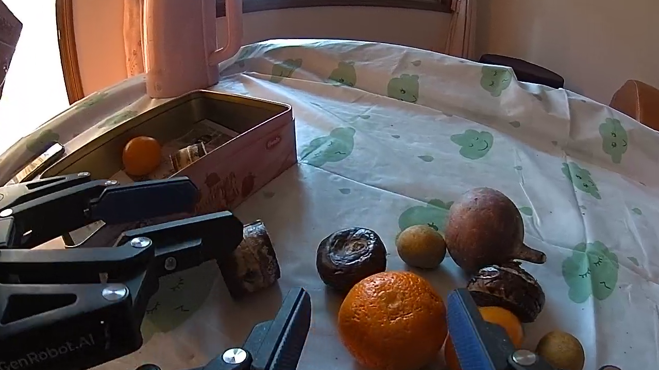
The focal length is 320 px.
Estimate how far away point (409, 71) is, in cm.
38.8
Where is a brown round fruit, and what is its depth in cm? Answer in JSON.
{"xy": [420, 244], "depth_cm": 16.8}
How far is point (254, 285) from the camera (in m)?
0.141
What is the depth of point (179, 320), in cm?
13.1
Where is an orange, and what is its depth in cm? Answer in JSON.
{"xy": [391, 316], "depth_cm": 11.4}
